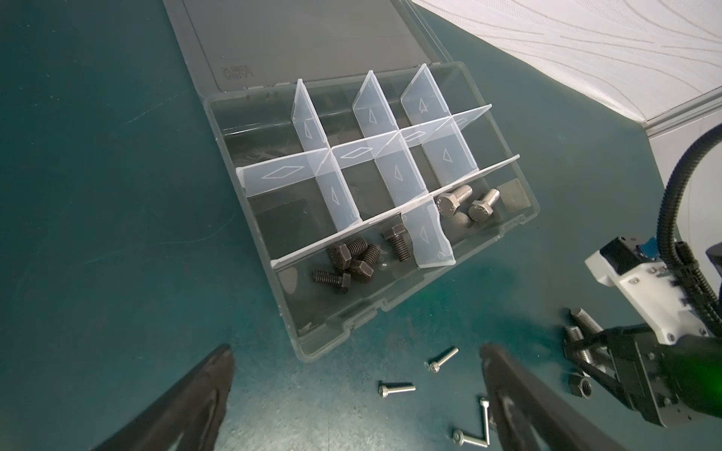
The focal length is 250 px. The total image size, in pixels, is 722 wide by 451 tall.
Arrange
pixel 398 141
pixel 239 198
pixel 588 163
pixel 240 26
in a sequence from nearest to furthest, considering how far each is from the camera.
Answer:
pixel 239 198 → pixel 398 141 → pixel 240 26 → pixel 588 163

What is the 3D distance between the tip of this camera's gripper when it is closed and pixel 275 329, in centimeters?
13.3

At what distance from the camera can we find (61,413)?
15.3 centimetres

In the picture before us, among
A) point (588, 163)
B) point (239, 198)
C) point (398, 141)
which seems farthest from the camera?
point (588, 163)

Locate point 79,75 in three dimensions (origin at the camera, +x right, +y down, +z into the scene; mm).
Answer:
(-225, -108, 203)

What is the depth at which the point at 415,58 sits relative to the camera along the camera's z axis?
1.144ft

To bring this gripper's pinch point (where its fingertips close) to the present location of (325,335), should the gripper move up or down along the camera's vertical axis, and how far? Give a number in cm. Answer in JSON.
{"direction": "down", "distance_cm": 3.1}

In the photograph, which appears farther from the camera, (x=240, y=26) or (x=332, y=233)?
(x=240, y=26)

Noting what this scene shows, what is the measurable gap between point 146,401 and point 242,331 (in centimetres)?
6.7

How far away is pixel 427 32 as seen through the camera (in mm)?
373

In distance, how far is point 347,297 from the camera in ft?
0.751

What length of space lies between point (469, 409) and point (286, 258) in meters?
0.226

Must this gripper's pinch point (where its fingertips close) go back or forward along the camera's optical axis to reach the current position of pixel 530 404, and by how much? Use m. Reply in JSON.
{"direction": "back", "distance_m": 0.024}

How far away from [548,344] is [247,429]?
324 mm

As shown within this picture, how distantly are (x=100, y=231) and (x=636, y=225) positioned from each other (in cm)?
71.1

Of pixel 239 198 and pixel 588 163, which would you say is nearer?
pixel 239 198

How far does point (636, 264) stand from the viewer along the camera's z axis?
8.77 inches

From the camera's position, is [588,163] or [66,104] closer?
[66,104]

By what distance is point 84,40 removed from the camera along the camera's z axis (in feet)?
0.692

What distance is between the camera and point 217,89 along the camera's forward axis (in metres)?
0.239

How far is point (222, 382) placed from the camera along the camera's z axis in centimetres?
8.7

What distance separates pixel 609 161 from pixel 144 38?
693 millimetres

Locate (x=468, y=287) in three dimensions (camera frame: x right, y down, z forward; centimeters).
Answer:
(12.3, 7.1, 28.0)

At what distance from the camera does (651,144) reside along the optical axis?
0.541 m

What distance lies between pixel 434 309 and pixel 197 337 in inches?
8.26

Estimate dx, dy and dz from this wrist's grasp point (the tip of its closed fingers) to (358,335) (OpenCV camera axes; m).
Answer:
(0.002, 0.047, 0.131)

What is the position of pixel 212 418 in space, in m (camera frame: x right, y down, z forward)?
(-0.047, 0.061, 0.082)
